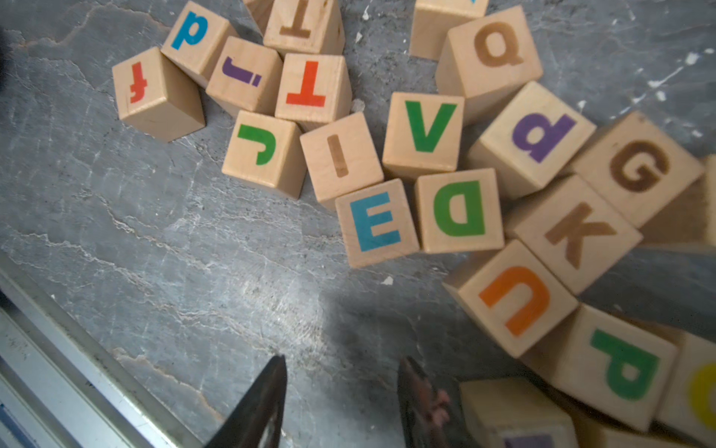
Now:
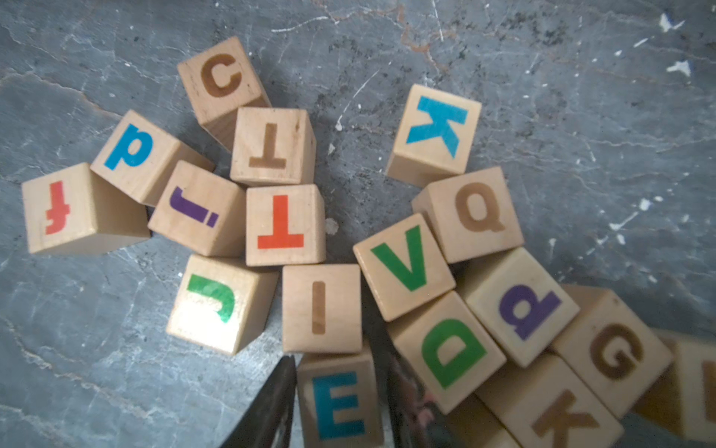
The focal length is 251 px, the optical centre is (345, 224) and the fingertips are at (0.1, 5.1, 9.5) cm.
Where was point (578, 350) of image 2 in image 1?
[596, 167]
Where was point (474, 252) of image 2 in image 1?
[492, 86]
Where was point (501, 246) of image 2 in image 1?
[519, 78]
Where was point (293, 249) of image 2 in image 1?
[315, 108]
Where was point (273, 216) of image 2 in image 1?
[303, 78]
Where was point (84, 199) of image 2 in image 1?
[157, 74]
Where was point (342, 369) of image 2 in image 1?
[375, 192]
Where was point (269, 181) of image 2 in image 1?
[294, 48]
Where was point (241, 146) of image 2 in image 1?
[275, 16]
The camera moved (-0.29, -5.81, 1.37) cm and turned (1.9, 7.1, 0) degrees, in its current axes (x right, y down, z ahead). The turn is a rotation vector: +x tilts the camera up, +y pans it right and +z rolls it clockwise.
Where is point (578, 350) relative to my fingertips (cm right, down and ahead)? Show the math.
Match in image 1: (596, 167)
Lens distortion: small
Corrected for the turn = (596, 167) rotated by (-1.9, -7.1, 0) degrees = (539, 181)
Shift in y = 181 − 350 = -169 px
Pixels from centre = 181 − 224 = -43 px
Depth = (focal length × move down − pixels from centre × move ahead) ÷ shift = (251 × (-5.81) − (-43) × 1.37) ÷ (-169) = (-1458.31 − (-58.91)) ÷ (-169) = -1399.4 ÷ (-169) = 8.3 cm
Right of the camera ≈ 7.7 cm
Down from the camera ≈ 3.9 cm
From the fingertips = (right, down, depth) − fingertips = (7.7, 3.9, 8.3) − (0.1, 5.1, 9.5) = (7.6, -1.2, -1.2) cm
Between the fingers? no
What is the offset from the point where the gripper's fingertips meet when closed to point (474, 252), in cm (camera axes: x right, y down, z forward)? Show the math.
Match in image 1: (492, 86)
Lens distortion: small
Corrected for the turn = (492, 86) rotated by (-1.9, -7.1, 0) degrees = (451, 105)
Shift in y = 105 − 252 = -147 px
Pixels from centre = 105 − 224 = -119 px
Depth = (focal length × move down − pixels from centre × move ahead) ÷ shift = (251 × (-5.81) − (-119) × 1.37) ÷ (-147) = (-1458.31 − (-163.03)) ÷ (-147) = -1295.28 ÷ (-147) = 8.8 cm
Right of the camera = (x − centre x) × depth ÷ focal length = (474 − 345) × 8.8 ÷ 251 = 4.5 cm
Down from the camera = (y − centre y) × depth ÷ focal length = (252 − 224) × 8.8 ÷ 251 = 1.0 cm
From the fingertips = (right, down, depth) − fingertips = (4.5, 1.0, 8.8) − (0.1, 5.1, 9.5) = (4.4, -4.1, -0.7) cm
Between the fingers? no
